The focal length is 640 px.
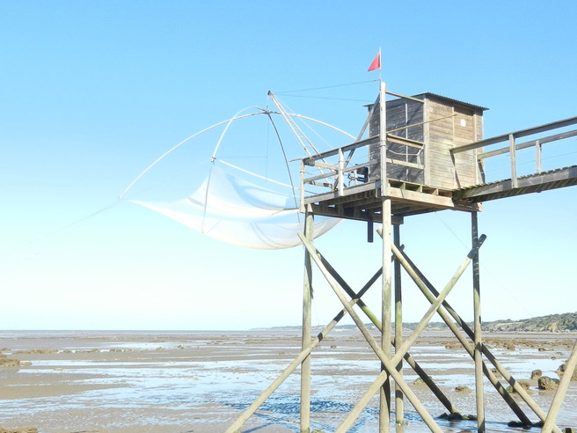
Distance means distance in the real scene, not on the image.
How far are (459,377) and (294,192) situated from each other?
19.3 m

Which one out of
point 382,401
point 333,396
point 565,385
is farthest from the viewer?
point 333,396

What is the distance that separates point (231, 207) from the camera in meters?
18.4

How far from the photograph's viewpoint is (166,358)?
163 ft

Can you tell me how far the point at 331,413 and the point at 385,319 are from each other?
7394mm

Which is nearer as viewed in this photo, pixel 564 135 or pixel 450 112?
pixel 564 135

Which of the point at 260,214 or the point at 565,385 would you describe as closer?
the point at 565,385

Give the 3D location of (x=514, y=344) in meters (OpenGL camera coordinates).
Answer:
(26.26, -14.86, -72.24)

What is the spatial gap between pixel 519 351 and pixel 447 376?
30.4m

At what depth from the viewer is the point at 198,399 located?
77.9 feet

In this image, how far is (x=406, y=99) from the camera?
609 inches

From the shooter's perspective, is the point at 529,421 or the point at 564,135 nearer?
the point at 564,135

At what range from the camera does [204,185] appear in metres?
18.1

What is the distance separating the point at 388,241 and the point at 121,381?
21.1 meters

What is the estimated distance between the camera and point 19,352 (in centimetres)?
5528

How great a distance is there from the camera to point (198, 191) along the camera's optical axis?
59.5 feet

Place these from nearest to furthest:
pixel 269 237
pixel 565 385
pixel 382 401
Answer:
pixel 565 385 → pixel 382 401 → pixel 269 237

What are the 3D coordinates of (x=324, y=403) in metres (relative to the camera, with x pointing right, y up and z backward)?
(1.26, -6.54, -22.41)

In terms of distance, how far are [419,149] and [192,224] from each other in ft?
22.6

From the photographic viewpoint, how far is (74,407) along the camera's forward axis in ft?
71.3

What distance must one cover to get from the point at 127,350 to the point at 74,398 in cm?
3812

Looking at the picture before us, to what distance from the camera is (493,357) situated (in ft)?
49.3

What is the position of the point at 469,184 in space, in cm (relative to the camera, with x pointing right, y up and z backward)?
(436, 78, -1519)
